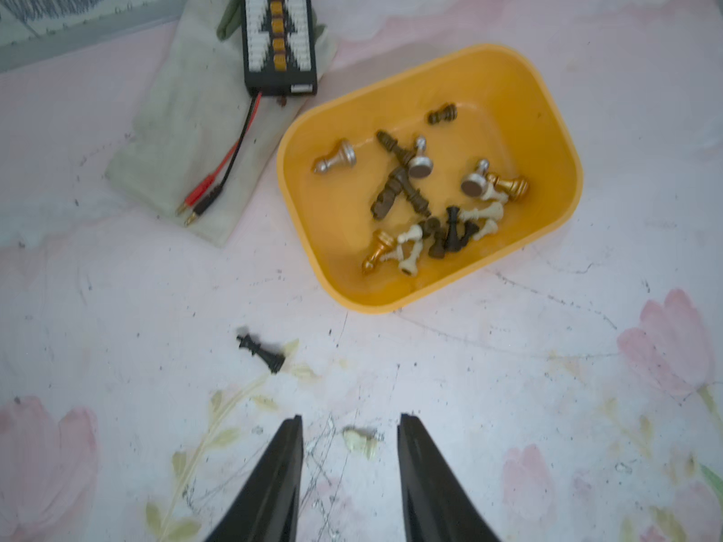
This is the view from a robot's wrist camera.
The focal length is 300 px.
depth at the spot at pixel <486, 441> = 30.2 centimeters.
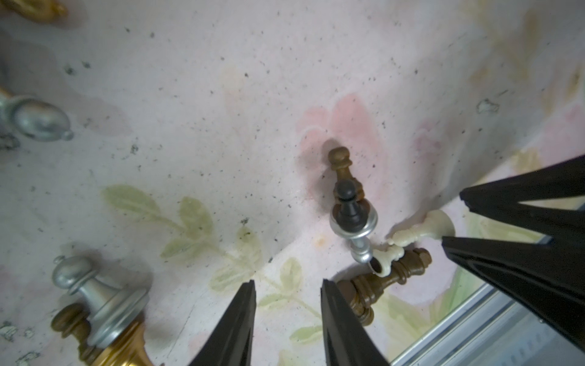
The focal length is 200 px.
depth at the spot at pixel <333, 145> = 11.4 centimeters.
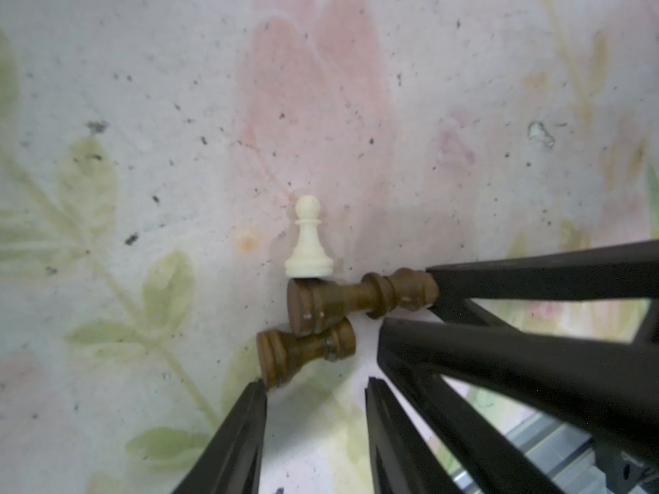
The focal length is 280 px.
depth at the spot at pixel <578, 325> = 15.8 centimeters.
